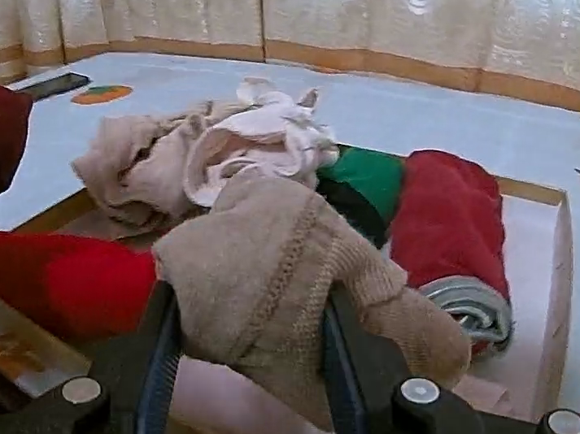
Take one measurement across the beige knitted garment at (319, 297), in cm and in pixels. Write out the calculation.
Real size ≈ 4.1 cm
Opposite edges: (249, 377), (369, 243)
Size in the image = √((369 - 249)² + (377 - 243)²) = 180 px
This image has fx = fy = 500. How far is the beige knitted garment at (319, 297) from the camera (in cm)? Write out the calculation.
Depth = focal length · real size / size in the image = 500 · 4.1 / 180 = 11.4 cm
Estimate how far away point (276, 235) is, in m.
0.109
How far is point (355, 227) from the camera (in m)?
0.289
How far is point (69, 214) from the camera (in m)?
0.332
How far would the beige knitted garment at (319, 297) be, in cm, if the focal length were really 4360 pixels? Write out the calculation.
Depth = focal length · real size / size in the image = 4360 · 4.1 / 180 = 99.3 cm
